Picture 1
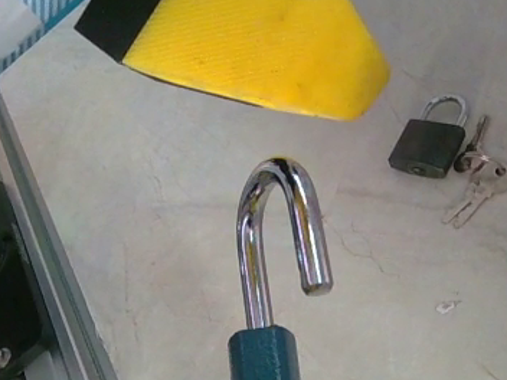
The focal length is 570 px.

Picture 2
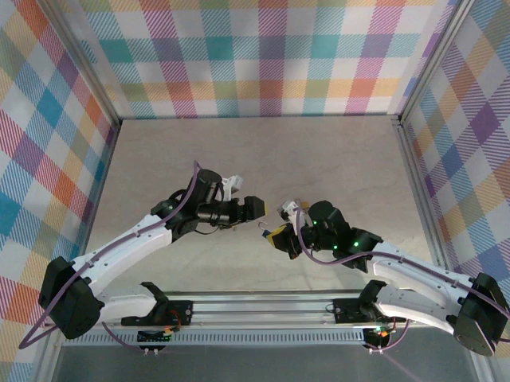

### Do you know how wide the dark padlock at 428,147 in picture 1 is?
1.3 inches

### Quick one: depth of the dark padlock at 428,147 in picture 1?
11.6 inches

